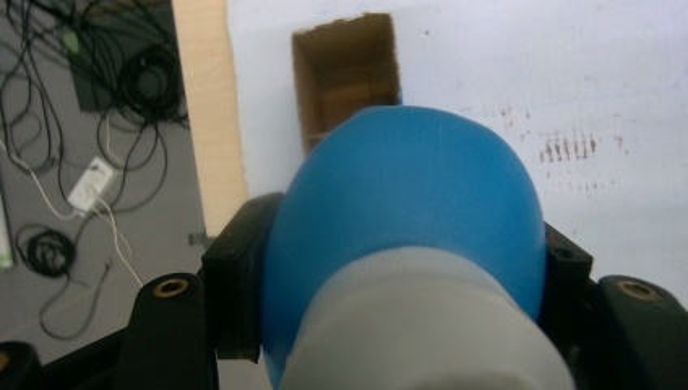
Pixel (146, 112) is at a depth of 1.22m.
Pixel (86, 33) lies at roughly 1.21m from the camera.
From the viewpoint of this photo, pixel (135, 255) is 1.32m away.
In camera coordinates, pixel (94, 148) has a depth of 1.28m.
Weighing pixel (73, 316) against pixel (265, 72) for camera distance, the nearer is pixel (265, 72).
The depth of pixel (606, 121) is 0.46m.
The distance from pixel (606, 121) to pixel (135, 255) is 1.46m.
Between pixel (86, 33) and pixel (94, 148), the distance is 0.40m.
